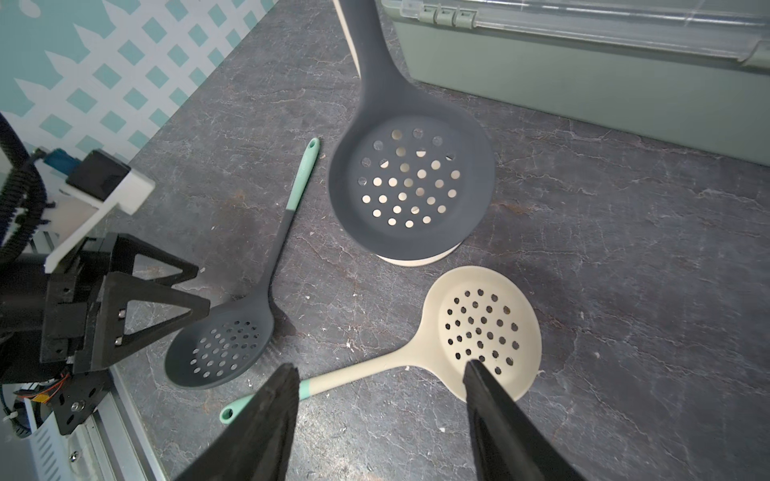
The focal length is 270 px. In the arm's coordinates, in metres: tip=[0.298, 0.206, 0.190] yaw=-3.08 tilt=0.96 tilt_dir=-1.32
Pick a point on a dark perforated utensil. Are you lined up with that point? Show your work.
Dark perforated utensil: at (413, 161)
Spot straight below the gripper: (430, 382)
Gap right in the image ~ 0.012 m (as if seen from straight overhead; perspective puts the point's pixel left of the landing spot)
Gap up in the image ~ 0.126 m
Image right, in the arm's axes = (cos(yaw), sin(yaw)) = (cos(-3.08), sin(-3.08)) = (-0.998, -0.062)
Image up, in the arm's axes = (-sin(yaw), cos(yaw)) = (0.062, -0.998)
Move = gap right * image right + gap up * image up = 0.012 * (-0.998, -0.062) + 0.126 * (0.062, -0.998) = (-0.004, -0.126) m
New position = tip + move = (0.298, 0.206) + (-0.004, -0.126) = (0.294, 0.080) m
Length of the move = sqrt((-0.004)**2 + (-0.126)**2) = 0.126 m
Lined up (within 0.02 m)? 0.126 >= 0.02, so no
